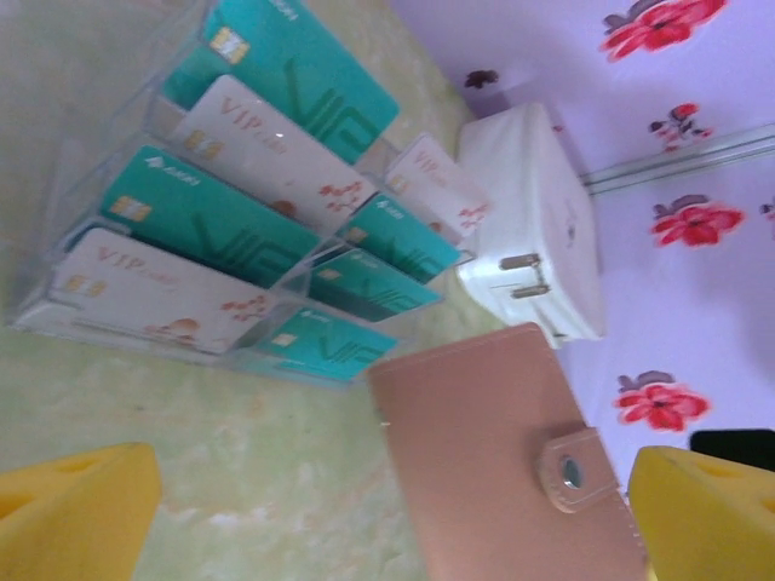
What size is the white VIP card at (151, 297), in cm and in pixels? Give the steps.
Physical span ≈ 8.4 cm
Edges: (59, 264), (244, 332)
Span in pixels = √((244 − 59)² + (332 − 264)²) = 197 px
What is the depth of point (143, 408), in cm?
21.0
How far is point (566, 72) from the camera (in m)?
0.58
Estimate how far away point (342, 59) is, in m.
0.18
